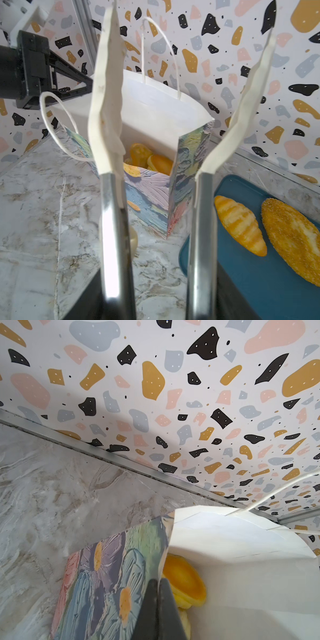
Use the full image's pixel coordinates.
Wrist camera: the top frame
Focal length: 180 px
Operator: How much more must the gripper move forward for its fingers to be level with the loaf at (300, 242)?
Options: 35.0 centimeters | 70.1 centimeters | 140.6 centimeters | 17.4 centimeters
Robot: 17.4 centimeters
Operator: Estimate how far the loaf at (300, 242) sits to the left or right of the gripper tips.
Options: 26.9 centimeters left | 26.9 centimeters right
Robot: 26.9 centimeters right
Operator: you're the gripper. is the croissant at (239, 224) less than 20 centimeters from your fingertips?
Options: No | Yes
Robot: No
